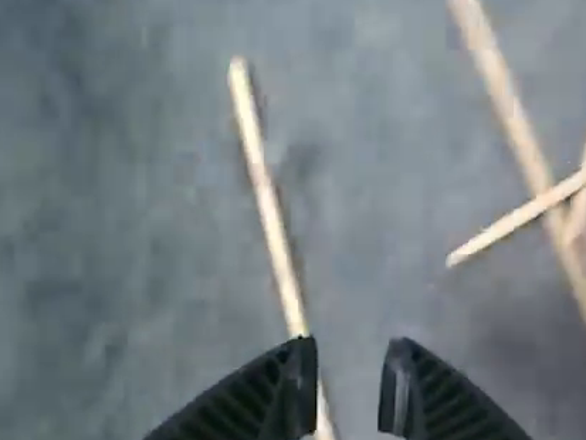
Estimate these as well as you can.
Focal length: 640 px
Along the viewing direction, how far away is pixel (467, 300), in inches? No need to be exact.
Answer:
Looks like 9 inches.
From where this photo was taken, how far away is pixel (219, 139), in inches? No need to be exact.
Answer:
It's roughly 9 inches from the lens.
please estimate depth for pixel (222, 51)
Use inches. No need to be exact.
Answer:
Estimated at 9 inches.
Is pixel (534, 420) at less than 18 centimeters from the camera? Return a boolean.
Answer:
false
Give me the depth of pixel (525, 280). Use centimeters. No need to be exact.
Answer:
About 23 centimeters.
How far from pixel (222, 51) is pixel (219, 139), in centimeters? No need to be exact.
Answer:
Estimated: 3 centimeters.
